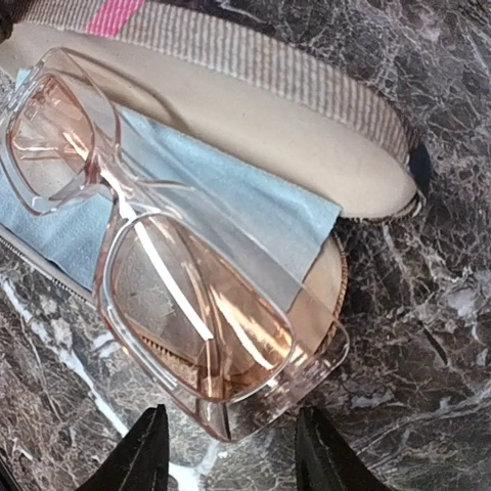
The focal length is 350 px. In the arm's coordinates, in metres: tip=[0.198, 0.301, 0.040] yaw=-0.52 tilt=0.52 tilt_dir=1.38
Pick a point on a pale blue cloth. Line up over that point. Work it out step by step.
Pale blue cloth: pixel (288, 219)
Where the gripper would land: (247, 389)
Gap right in the image ≈ 0.015 m
Gap up in the image ≈ 0.060 m
Image right, in the arm's axes = (cos(yaw), sin(yaw)) = (cos(-0.52), sin(-0.52)) = (0.868, -0.497)
Image up, in the arm's axes = (-sin(yaw), cos(yaw)) = (0.497, 0.868)
Move = gap right * image right + gap up * image up = 0.015 * (0.868, -0.497) + 0.060 * (0.497, 0.868) = (0.043, 0.045) m
New position = tip + move = (0.198, 0.301) + (0.043, 0.045) = (0.241, 0.346) m
Distance to move = sqrt(0.043^2 + 0.045^2) = 0.062 m
Lined up to begin with (within 0.02 m)? 0.062 >= 0.02, so no
